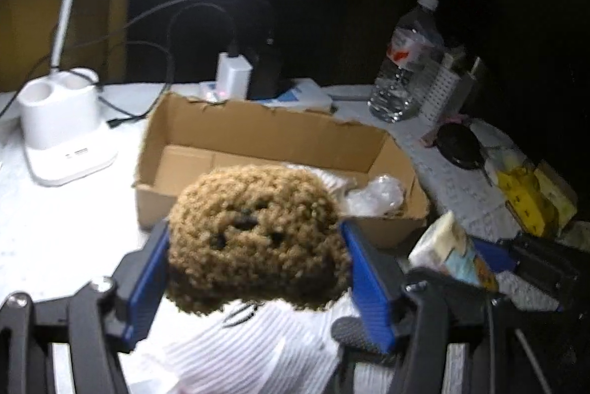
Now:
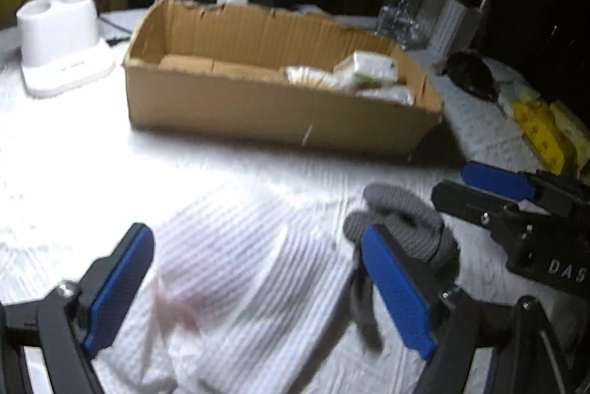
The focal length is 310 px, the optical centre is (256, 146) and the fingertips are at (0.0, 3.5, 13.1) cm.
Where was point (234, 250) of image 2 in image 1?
[243, 360]
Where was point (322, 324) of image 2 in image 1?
out of view
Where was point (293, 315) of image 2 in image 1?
out of view
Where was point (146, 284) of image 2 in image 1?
[173, 386]
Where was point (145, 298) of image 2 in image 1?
out of view
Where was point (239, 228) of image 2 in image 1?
[246, 343]
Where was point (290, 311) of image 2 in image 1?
out of view
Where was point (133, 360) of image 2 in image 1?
out of view
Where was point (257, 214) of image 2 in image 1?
[260, 330]
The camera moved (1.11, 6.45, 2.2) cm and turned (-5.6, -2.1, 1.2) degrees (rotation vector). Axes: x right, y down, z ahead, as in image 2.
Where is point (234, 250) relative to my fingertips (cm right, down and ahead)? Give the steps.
Match in image 1: (243, 360)
Lens distortion: too large to triangulate
Depth ≈ 14.7 cm
Right of the camera ≈ -1.1 cm
Down from the camera ≈ 5.1 cm
From the fingertips = (right, down, depth) - fingertips = (-1.1, 5.1, 14.7) - (0.0, 3.5, 13.1) = (-1.1, 1.6, 1.6) cm
Between the fingers? no
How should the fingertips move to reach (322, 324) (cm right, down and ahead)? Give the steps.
Match in image 1: out of view, so can't triangulate
Depth ≈ 14.6 cm
Right of the camera ≈ 3.6 cm
Down from the camera ≈ 9.7 cm
From the fingertips = (right, down, depth) - fingertips = (3.6, 9.7, 14.6) - (0.0, 3.5, 13.1) = (3.6, 6.2, 1.5) cm
Between the fingers? no
